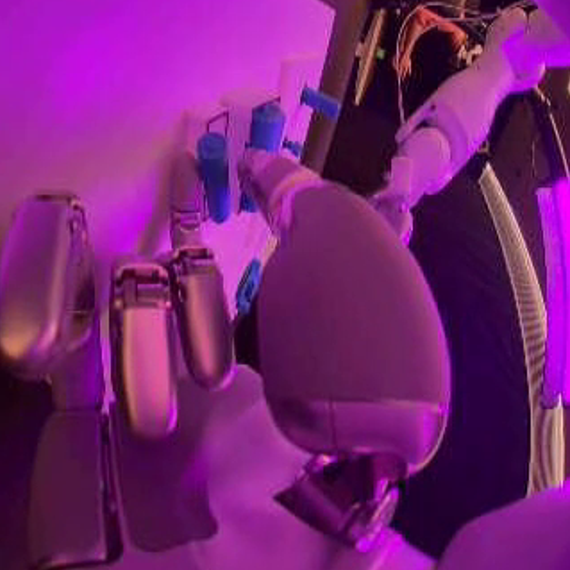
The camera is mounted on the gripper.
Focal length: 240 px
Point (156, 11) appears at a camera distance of 2.1 in.
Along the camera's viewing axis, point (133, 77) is 2.4 in out.
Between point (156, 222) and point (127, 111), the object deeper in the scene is point (156, 222).
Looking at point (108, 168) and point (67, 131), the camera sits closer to point (67, 131).
